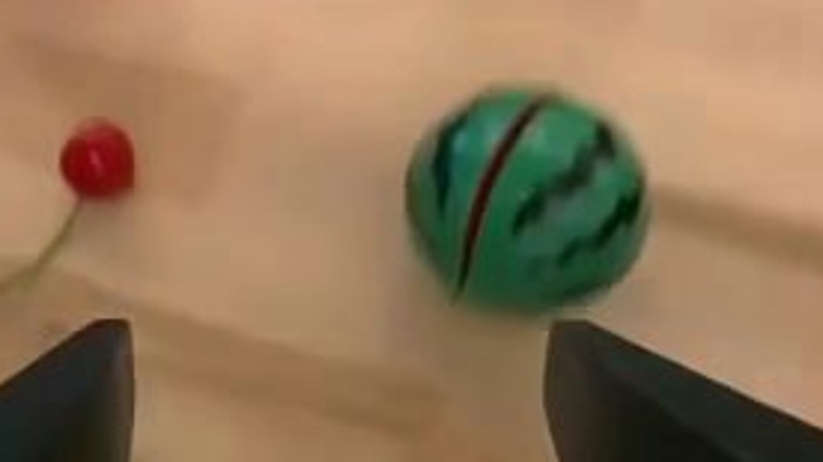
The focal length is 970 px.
Consider the cherry. Is the striped green watermelon to its right or its left in the image?
right
In terms of width, is the striped green watermelon smaller than 10 centimeters? Write 1 for yes and 0 for no.
1
